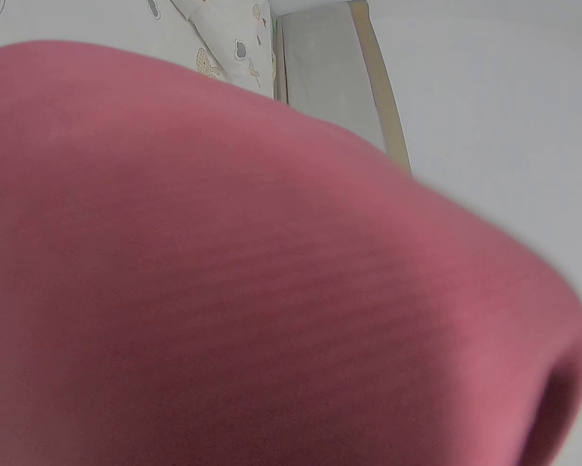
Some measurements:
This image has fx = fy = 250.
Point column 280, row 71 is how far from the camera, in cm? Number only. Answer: 86.3
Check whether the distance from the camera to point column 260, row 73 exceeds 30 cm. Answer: Yes
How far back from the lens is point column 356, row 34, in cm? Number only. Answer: 79.6
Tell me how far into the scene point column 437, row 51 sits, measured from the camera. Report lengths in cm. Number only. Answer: 86.3
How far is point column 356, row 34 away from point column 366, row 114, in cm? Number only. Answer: 39.9
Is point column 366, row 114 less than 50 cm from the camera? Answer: No
